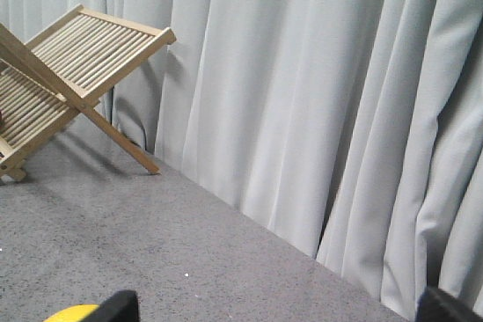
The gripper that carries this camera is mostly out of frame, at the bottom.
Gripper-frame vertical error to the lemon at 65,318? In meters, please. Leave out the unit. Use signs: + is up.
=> -0.122
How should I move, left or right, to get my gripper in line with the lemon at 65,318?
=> left
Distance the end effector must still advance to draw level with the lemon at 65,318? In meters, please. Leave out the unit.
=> 0.173
